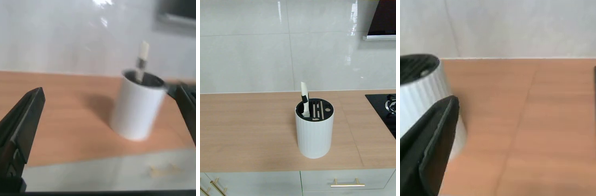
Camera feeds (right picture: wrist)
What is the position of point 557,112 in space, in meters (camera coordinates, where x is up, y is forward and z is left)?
(-0.037, 0.645, -0.153)

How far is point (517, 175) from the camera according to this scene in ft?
1.633

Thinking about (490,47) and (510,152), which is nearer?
(510,152)

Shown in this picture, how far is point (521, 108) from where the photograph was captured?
0.685 meters

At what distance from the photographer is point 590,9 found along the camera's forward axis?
0.792 metres

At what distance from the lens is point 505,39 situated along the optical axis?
3.065 ft

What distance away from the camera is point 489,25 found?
922 millimetres

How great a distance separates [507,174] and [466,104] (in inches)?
11.29

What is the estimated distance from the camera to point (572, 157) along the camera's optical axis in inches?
20.03

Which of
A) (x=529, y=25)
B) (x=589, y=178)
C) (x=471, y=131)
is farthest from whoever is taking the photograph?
(x=529, y=25)

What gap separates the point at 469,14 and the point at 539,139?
1.786 feet

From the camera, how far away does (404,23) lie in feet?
3.332

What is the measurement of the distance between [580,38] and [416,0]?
57.4cm

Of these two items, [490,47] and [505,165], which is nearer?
[505,165]

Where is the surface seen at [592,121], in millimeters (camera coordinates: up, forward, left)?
(-57, 588, -225)

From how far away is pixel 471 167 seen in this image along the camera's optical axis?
54.1cm

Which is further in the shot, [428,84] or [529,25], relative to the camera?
[529,25]

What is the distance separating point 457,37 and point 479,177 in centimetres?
61.4

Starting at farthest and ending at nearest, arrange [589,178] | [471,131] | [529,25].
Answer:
[529,25], [471,131], [589,178]

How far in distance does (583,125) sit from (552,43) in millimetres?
403

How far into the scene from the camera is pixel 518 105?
2.291 ft

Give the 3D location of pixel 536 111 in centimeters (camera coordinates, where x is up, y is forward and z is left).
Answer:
(-3.5, 66.4, -10.2)

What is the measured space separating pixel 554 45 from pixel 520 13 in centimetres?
15.7
